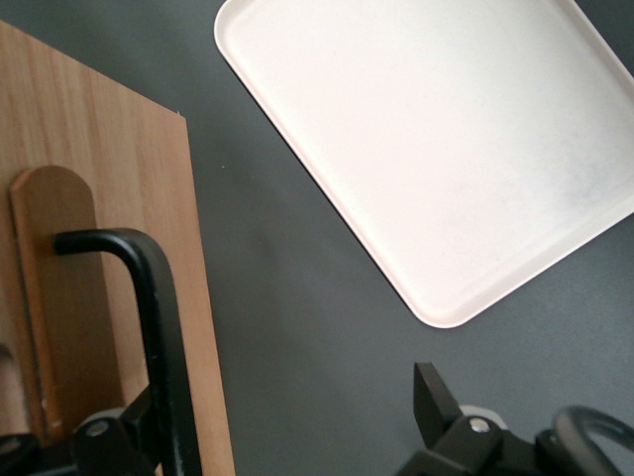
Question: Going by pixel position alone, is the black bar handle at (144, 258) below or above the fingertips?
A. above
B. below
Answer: A

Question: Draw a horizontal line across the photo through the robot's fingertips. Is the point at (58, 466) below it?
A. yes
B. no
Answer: A

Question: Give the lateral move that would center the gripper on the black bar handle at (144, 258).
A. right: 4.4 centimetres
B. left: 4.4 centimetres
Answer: B

